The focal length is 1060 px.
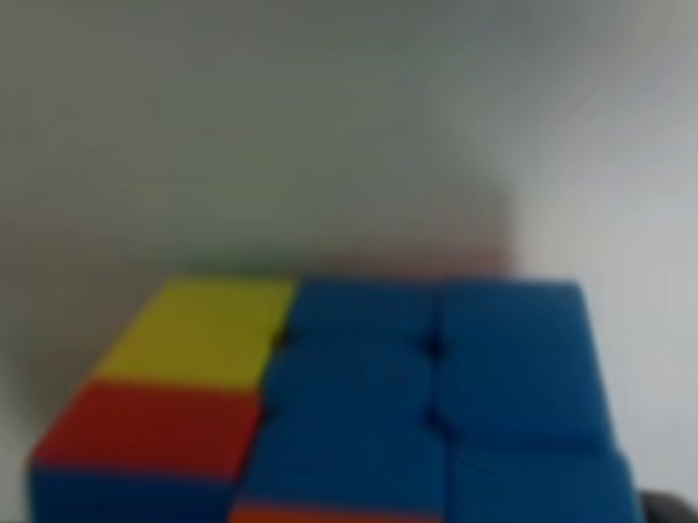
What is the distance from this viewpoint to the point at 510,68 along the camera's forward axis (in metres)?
0.143

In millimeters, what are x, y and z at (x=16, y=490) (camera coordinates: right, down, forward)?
(-52, 36, 168)

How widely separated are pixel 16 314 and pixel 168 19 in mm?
49

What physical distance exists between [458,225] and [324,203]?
19mm

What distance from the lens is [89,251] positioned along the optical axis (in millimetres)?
154

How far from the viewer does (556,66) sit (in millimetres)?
143

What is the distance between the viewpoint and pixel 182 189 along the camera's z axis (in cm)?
15.0

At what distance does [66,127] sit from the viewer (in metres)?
0.147

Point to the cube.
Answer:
[352,477]

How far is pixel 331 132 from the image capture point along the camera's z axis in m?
0.147

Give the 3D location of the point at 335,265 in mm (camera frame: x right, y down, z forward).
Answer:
(-2, 1, 154)

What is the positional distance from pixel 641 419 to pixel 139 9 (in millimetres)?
93

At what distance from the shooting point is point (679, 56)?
0.142 meters

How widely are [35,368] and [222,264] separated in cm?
3.3

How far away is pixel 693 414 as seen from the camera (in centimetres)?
16.0
